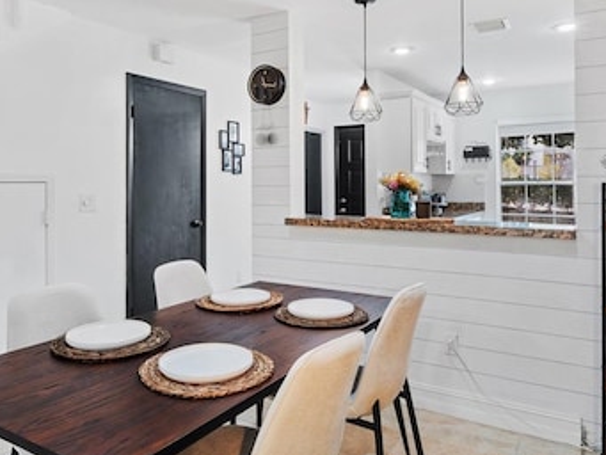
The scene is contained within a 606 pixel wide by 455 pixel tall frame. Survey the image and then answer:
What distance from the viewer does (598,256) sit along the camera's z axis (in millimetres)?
2592

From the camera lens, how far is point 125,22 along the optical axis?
138 inches

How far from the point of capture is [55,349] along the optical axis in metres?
1.69

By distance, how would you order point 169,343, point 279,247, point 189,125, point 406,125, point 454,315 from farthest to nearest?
point 406,125 → point 189,125 → point 279,247 → point 454,315 → point 169,343

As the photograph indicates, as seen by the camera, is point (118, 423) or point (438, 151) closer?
point (118, 423)

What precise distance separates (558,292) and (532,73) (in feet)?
11.6

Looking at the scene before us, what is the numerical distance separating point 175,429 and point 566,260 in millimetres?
2151

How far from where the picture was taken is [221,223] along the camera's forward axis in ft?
15.8

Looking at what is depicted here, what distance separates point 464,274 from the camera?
2943mm

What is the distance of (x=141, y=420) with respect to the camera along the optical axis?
1258 millimetres

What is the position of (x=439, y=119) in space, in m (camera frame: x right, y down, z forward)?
(1.60, -1.29, 6.23)

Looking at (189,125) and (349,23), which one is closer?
(349,23)

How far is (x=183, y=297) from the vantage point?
2.66 m

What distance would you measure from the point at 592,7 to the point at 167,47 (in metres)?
2.93

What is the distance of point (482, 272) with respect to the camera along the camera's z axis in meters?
2.89

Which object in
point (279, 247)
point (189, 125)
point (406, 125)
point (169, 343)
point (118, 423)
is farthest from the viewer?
point (406, 125)

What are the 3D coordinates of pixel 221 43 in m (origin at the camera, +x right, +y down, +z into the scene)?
(-0.67, -1.50, 4.12)

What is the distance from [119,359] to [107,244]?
2282mm

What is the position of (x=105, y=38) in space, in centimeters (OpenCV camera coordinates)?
(-142, -136, 358)

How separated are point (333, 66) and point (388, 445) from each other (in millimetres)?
3423

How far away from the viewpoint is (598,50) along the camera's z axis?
249 centimetres

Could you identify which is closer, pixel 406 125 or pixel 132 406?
pixel 132 406

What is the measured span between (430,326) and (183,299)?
1.38 metres
